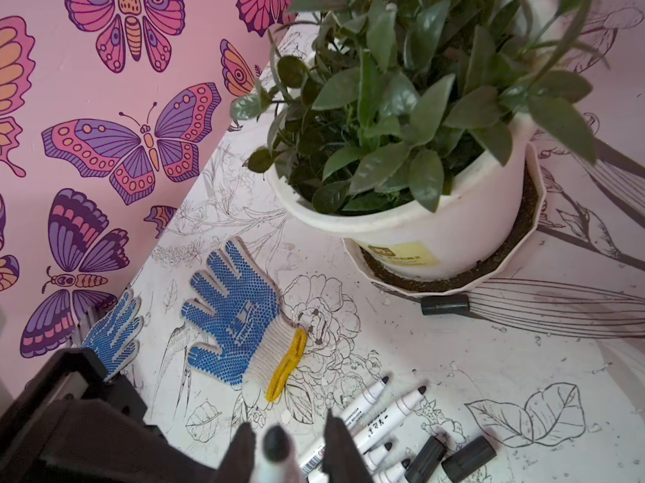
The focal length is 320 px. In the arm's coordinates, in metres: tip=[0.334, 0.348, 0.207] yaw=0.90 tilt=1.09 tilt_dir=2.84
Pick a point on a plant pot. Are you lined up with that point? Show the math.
Plant pot: at (428, 245)
Spot straight below the gripper: (434, 440)
Offset right in the image ≈ 0.037 m
Offset up in the image ≈ 0.102 m
Image right, in the arm's axes = (cos(yaw), sin(yaw)) = (cos(0.90), sin(0.90)) = (0.622, 0.783)
Image up, in the arm's axes = (-sin(yaw), cos(yaw)) = (-0.783, 0.622)
Move = offset right * image right + offset up * image up = 0.037 * (0.622, 0.783) + 0.102 * (-0.783, 0.622) = (-0.057, 0.092) m
Goal = tip + move = (0.334, 0.348) + (-0.057, 0.092) = (0.277, 0.440) m
Length of the move = sqrt((-0.057)^2 + 0.092^2) = 0.108 m
Lined up (within 0.02 m)? 0.108 >= 0.02, so no
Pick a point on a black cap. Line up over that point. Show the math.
Black cap: at (476, 453)
Spot straight below the gripper: (434, 440)
Offset right in the image ≈ 0.025 m
Offset up in the image ≈ -0.008 m
Image right, in the arm's axes = (cos(yaw), sin(yaw)) = (cos(0.90), sin(0.90)) = (0.622, 0.783)
Image up, in the arm's axes = (-sin(yaw), cos(yaw)) = (-0.783, 0.622)
Move = offset right * image right + offset up * image up = 0.025 * (0.622, 0.783) + (-0.008) * (-0.783, 0.622) = (0.022, 0.015) m
Goal = tip + move = (0.334, 0.348) + (0.022, 0.015) = (0.356, 0.363) m
Length of the move = sqrt(0.022^2 + 0.015^2) = 0.027 m
Lined up before the move (within 0.02 m)? 0.027 >= 0.02, so no
